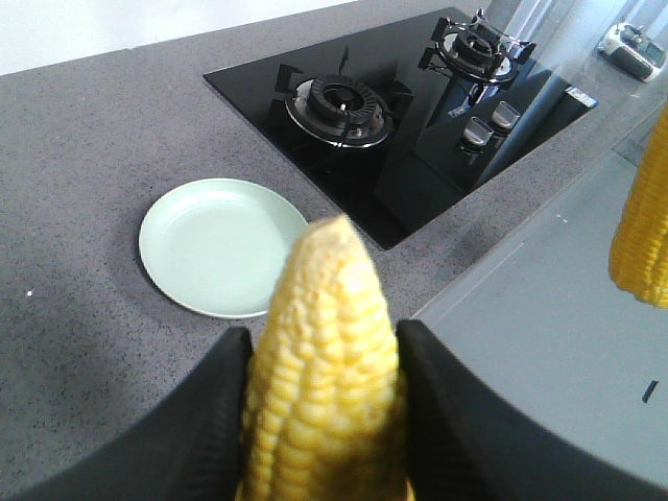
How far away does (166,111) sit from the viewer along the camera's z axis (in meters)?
0.724

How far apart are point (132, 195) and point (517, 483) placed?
60.5cm

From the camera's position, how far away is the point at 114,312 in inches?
20.18

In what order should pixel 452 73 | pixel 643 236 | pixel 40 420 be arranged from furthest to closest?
pixel 452 73 > pixel 40 420 > pixel 643 236

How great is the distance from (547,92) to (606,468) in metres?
1.108

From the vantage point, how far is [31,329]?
48.1cm

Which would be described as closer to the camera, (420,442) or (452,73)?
(420,442)

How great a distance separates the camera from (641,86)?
1.199 meters

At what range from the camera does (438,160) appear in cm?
81.4

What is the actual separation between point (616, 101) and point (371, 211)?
0.735 metres

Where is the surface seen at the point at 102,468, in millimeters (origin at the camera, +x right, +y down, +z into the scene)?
(-31, 35, 74)

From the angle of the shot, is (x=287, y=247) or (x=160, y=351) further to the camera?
(x=287, y=247)

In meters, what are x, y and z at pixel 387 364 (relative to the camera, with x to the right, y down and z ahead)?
(0.013, 0.028, 0.104)

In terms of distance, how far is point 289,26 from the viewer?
96.8 centimetres

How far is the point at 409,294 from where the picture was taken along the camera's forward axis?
627 millimetres

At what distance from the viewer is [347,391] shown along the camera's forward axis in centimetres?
10.0

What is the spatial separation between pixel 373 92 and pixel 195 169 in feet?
1.064

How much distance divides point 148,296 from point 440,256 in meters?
0.368

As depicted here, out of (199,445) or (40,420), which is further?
(40,420)

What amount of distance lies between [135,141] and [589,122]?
845mm

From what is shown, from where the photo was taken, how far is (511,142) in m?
0.900

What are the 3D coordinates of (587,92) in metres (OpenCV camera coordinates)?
(0.557, -0.282, 1.106)

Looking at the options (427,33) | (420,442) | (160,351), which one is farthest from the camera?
(427,33)
